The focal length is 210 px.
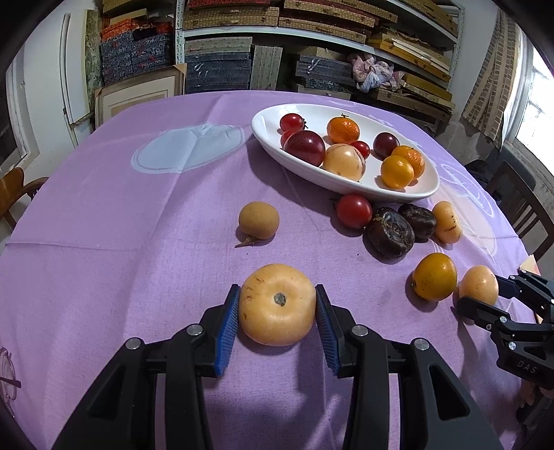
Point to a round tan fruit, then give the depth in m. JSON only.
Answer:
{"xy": [277, 312], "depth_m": 0.098}

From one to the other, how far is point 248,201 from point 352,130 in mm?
181

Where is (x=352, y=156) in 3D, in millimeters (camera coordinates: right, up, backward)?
(72, 77, -188)

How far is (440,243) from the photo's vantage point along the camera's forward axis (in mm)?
182

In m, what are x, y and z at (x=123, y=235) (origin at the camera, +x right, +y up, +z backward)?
(-0.137, 0.001, -0.152)

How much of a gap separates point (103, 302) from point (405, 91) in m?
1.64

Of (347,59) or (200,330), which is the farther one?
(347,59)

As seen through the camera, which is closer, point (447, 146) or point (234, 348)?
point (234, 348)

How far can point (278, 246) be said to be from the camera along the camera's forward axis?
16.2 cm

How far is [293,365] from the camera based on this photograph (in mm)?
106

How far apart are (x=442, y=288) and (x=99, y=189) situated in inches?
14.32

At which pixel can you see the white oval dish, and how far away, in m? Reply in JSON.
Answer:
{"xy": [346, 189], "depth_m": 0.173}

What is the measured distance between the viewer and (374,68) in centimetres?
91.1

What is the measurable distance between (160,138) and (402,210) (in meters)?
0.35

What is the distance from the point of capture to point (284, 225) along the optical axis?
6.97 inches

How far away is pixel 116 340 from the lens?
0.316 feet

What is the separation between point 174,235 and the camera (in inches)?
6.20

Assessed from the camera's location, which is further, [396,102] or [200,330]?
[396,102]

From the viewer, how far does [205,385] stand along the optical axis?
3.64 inches
